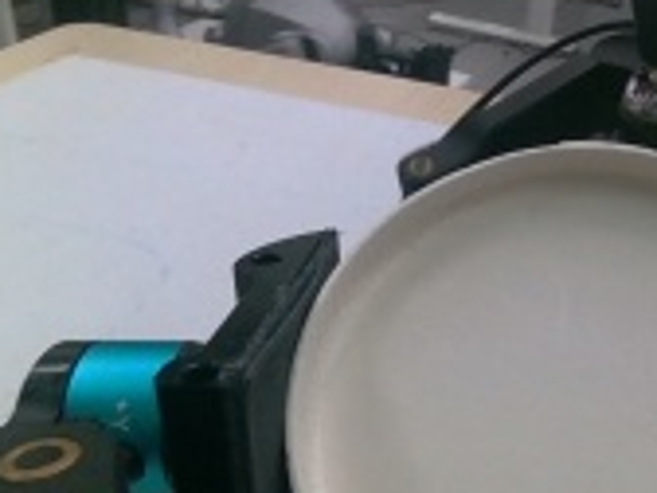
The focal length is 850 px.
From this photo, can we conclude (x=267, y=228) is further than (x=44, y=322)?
Yes

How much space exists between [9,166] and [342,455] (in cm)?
42.4

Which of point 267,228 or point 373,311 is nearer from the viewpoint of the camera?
point 373,311

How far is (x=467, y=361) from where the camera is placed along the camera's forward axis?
0.277ft

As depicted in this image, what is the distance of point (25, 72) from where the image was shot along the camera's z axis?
1.911 ft

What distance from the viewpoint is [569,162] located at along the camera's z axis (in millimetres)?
89

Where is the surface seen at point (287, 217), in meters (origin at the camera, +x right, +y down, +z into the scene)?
(-0.018, -0.014, 0.429)

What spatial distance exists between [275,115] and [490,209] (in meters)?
0.458

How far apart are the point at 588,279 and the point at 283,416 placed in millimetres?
34

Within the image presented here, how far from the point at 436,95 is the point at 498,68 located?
1.987m

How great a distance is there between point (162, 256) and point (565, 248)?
324 millimetres

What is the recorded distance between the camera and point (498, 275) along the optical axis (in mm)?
88

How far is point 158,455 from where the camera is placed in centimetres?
8.6

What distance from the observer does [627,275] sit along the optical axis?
0.085 m

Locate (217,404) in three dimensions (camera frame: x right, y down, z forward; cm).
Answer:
(-1.0, 1.4, 7.9)

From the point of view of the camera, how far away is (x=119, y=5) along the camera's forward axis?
1.424 metres

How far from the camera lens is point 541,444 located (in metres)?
0.079

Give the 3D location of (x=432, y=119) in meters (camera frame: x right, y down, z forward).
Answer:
(0.067, -0.081, 0.541)

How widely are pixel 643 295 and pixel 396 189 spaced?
0.374 m

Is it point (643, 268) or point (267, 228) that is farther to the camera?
point (267, 228)

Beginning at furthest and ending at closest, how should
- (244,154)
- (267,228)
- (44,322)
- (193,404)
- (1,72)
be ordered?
1. (1,72)
2. (244,154)
3. (267,228)
4. (44,322)
5. (193,404)

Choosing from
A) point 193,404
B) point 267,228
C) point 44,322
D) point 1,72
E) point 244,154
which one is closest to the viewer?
point 193,404

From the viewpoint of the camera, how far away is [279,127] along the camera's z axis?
1.721 ft
